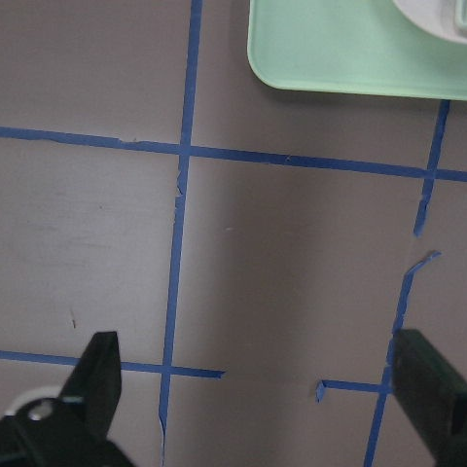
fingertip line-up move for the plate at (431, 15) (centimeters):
right 16.8 / up 17.7
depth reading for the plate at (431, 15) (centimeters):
40.4
